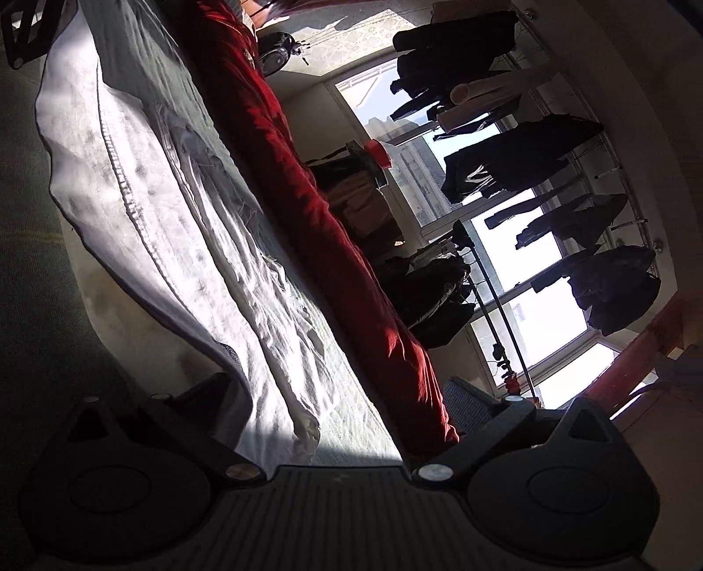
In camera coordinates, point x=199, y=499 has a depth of 4.6 centimetres.
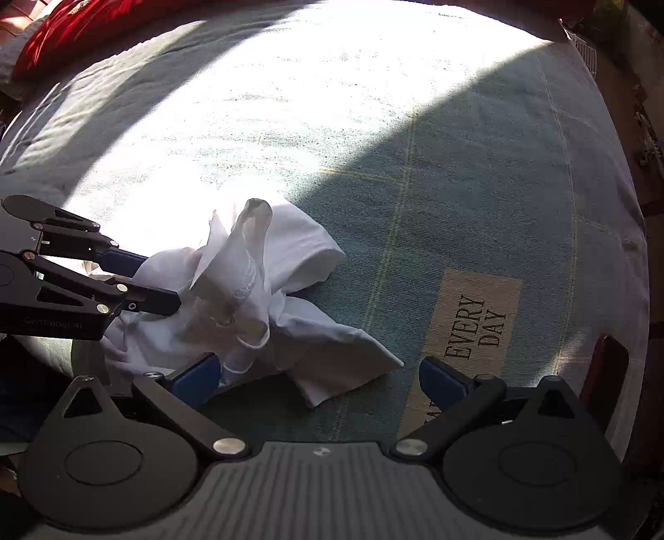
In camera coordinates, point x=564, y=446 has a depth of 4.5 centimetres.
